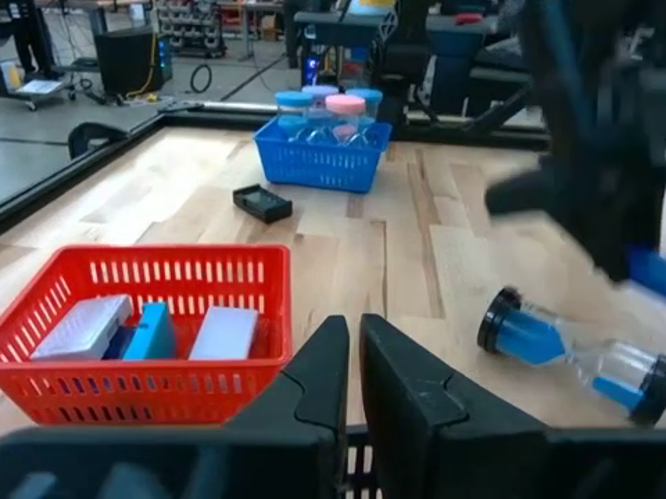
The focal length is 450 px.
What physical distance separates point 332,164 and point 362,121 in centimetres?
6.1

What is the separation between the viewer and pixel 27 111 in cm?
365.0

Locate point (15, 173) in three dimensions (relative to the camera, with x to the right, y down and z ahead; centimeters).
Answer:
(-188.3, -44.9, 256.5)

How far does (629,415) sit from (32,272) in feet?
1.432

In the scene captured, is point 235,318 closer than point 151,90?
Yes

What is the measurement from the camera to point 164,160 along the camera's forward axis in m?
0.593

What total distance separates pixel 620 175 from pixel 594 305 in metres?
0.123

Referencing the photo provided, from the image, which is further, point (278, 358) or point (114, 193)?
point (114, 193)

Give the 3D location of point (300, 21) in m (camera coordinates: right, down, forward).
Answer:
(-0.080, -0.553, 1.085)

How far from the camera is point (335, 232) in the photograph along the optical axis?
0.444 meters

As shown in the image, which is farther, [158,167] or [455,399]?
[158,167]

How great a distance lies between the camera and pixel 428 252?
0.418 m

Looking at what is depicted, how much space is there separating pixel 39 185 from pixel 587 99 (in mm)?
508

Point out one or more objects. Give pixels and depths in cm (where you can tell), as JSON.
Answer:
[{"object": "blue-sand hourglass", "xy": [580, 352], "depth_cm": 29.2}, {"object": "red bin", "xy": [129, 333]}]

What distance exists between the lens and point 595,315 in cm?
35.0

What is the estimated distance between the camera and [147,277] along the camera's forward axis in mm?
299

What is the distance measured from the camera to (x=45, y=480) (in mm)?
35

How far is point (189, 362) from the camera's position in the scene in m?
0.210
